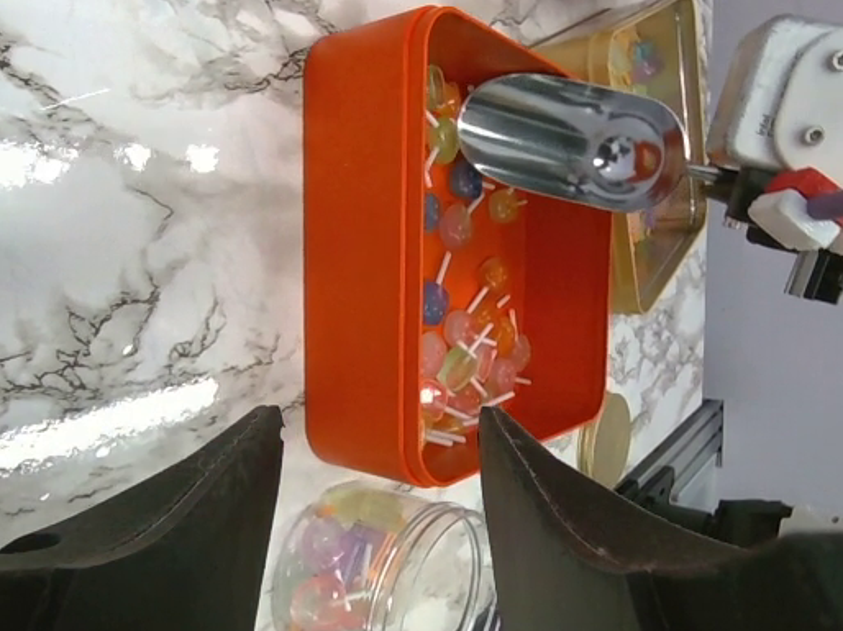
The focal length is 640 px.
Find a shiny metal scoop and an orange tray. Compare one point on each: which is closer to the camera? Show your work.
Shiny metal scoop: pixel (551, 136), depth ≈ 30.6 cm
Orange tray: pixel (368, 248), depth ≈ 23.4 cm
Compare the depths: 23.4 < 30.6
Closer to the camera: orange tray
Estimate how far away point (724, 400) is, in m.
0.834
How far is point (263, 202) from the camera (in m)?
0.244
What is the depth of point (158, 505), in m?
0.088
